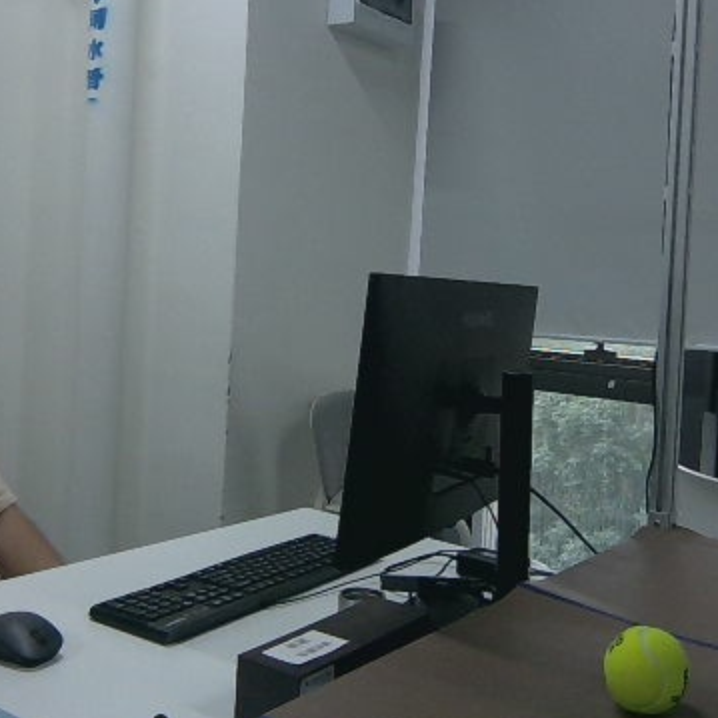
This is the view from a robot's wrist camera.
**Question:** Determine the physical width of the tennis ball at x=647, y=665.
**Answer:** About 6.7 centimeters

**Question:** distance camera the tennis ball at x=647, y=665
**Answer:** About 74.5 centimeters

